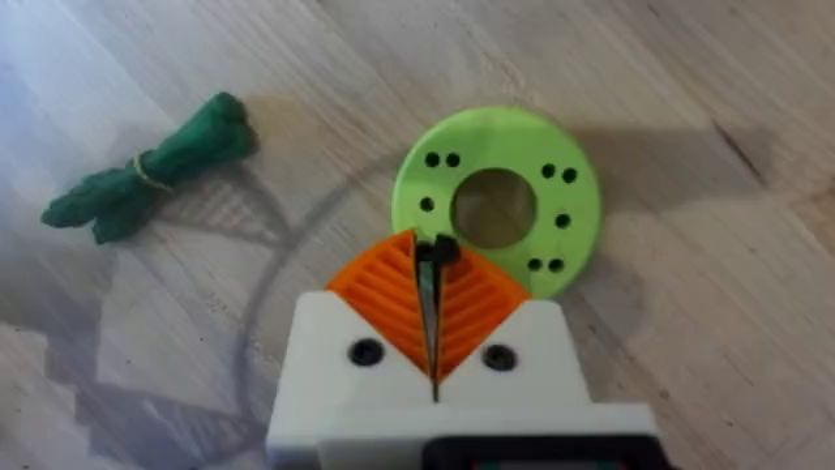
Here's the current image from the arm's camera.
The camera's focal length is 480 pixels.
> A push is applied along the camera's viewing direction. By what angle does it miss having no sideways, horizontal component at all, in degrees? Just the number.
11
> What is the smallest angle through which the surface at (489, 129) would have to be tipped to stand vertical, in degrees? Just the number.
87
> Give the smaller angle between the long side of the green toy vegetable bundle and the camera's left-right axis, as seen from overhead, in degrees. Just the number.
32
